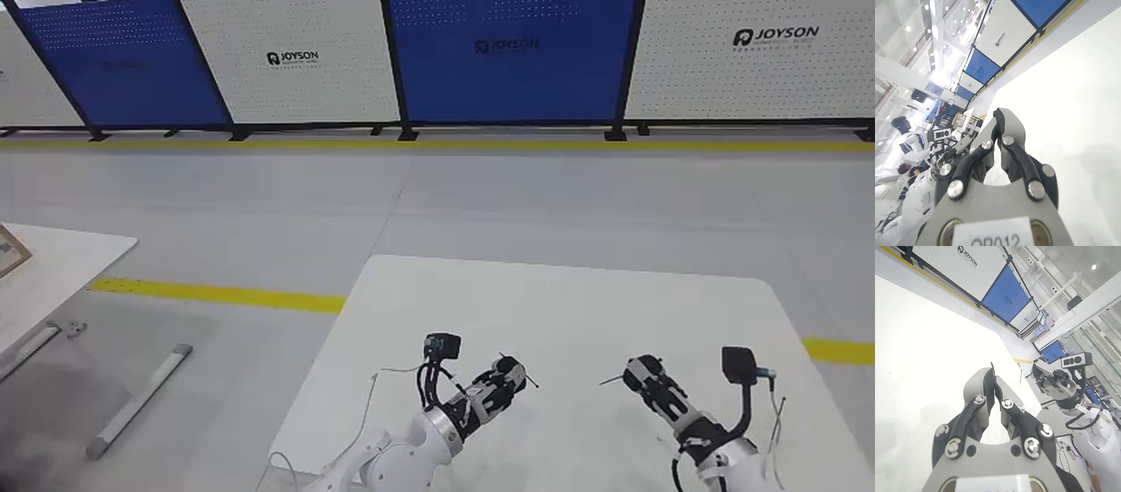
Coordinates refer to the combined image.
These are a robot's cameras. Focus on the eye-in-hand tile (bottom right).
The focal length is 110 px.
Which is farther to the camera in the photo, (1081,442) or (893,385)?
(1081,442)

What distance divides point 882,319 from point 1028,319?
3665mm

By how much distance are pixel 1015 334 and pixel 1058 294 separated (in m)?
2.599

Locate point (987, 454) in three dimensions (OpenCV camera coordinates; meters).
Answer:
(-0.006, 0.049, 0.057)

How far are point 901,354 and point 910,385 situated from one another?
7.9 cm

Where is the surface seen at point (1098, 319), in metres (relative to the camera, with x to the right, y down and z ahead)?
(3.848, -1.892, 4.209)

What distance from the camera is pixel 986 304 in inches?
98.15

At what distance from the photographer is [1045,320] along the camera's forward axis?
11.051 feet

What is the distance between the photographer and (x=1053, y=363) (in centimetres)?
104.6

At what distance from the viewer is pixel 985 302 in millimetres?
2452

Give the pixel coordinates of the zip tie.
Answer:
(992, 366)

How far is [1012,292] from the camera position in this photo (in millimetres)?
2458

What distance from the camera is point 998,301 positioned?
2.546 m

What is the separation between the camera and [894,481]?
0.120 m

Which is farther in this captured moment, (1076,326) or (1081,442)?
(1076,326)

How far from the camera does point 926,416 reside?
0.635 ft

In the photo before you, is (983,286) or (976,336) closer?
(976,336)

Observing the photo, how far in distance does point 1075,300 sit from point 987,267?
117.11 inches
